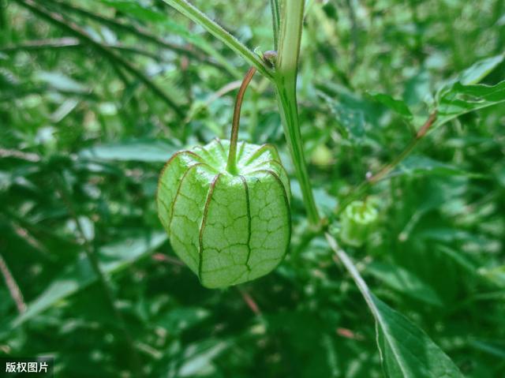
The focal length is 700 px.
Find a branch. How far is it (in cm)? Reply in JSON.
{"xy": [388, 166], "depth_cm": 15.1}
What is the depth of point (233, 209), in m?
0.129
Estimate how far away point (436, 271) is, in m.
0.207
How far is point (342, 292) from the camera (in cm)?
19.3
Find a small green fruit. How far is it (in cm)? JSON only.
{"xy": [226, 211], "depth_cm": 12.9}
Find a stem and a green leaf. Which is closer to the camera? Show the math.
Stem: at (237, 122), depth ≈ 13.1 cm
Green leaf: at (87, 274), depth ≈ 17.8 cm
Depths: 13.1 < 17.8
Closer to the camera: stem
